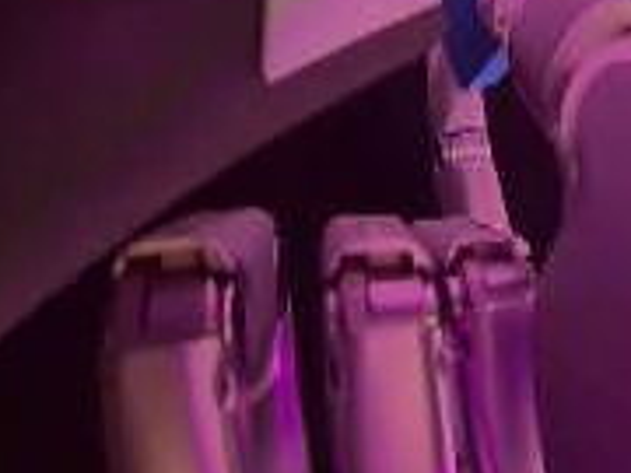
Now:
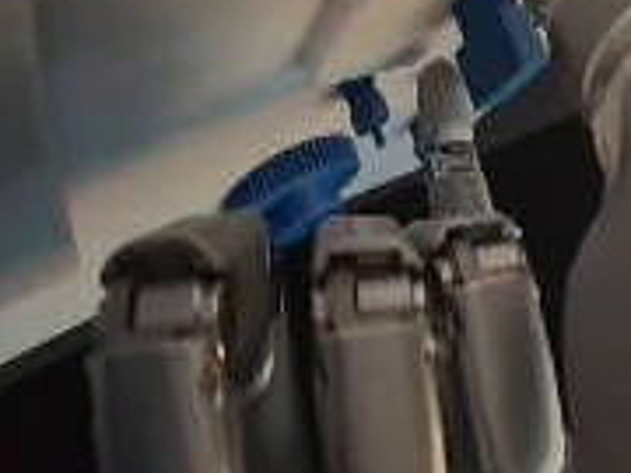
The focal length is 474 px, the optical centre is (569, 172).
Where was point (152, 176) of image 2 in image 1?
out of view
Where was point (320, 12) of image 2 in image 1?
out of view
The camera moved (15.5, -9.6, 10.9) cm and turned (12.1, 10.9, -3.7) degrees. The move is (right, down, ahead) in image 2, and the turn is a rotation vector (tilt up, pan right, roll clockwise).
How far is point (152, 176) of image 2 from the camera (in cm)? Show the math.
Same point in image 1: out of view, so can't triangulate
Depth by eye ≈ 10.7 cm
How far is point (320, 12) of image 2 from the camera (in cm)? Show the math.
Same point in image 1: out of view, so can't triangulate
Depth by eye ≈ 10.4 cm
